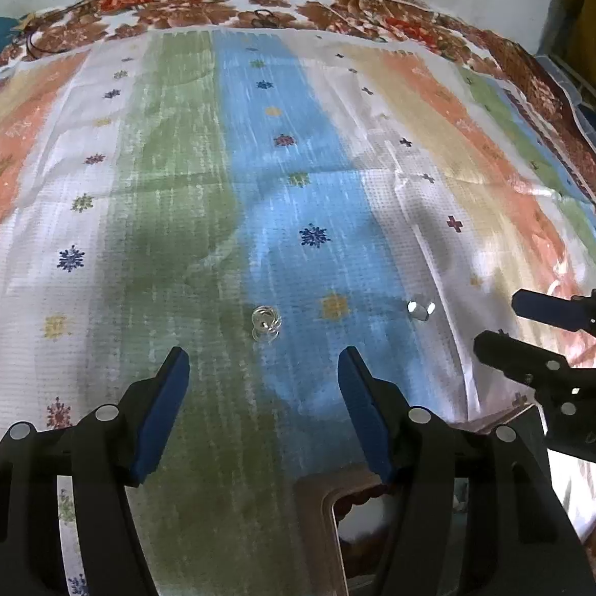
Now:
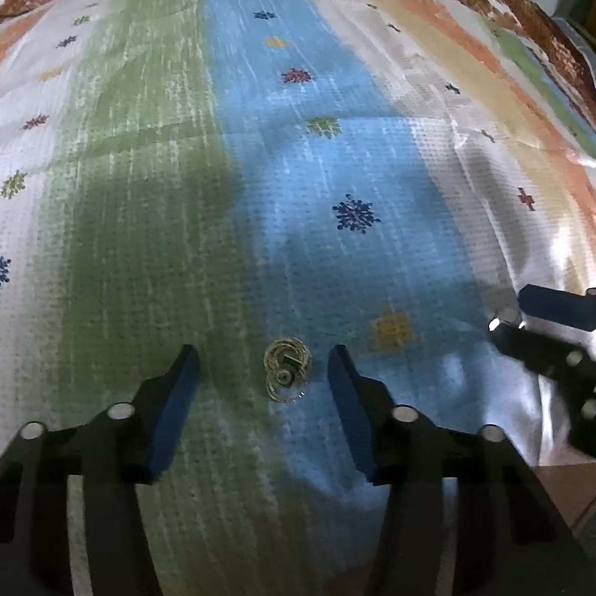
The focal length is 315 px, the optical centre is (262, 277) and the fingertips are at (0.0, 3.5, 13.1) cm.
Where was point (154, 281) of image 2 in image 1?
[187, 270]
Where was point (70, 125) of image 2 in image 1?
[124, 166]
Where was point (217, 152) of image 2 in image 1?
[228, 195]
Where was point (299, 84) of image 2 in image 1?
[285, 146]
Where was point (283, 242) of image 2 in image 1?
[267, 252]
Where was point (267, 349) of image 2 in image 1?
[255, 311]
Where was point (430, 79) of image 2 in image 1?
[388, 136]
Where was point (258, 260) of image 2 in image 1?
[251, 261]
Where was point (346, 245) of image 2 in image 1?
[307, 254]
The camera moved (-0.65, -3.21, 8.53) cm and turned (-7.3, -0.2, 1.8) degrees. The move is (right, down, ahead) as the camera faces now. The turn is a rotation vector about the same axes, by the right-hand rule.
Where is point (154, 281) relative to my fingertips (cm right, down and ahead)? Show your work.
Same point in image 1: (187, 270)
Lens distortion: small
With the camera's turn undone = (187, 270) rotated by (7.3, 0.2, -1.8) degrees = (187, 232)
Disparity in y = 232 - 281 = -49 px
Pixels from centre = 232 - 277 = -45 px
Depth = (focal length * move down - pixels from centre * move ahead) / disparity = (315 * (-3.21) - (-45) * 8.53) / (-49) = (-1011.15 - (-383.85)) / (-49) = -627.3 / (-49) = 12.8 cm
Right of the camera: about -4.6 cm
Down from the camera: about 0.2 cm
From the fingertips = (right, down, depth) - fingertips = (-4.6, 0.2, 12.8) - (0.0, 3.5, 13.1) = (-4.6, -3.3, -0.3) cm
Would closing now pinch that exact spot? no
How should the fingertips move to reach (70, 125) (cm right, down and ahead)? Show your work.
Same point in image 1: (124, 166)
Lens distortion: too large to triangulate
Estimated depth: about 15.7 cm
Right of the camera: about -12.3 cm
Down from the camera: about -9.7 cm
From the fingertips = (right, down, depth) - fingertips = (-12.3, -9.7, 15.7) - (0.0, 3.5, 13.1) = (-12.3, -13.2, 2.6) cm
Would closing now pinch that exact spot? no
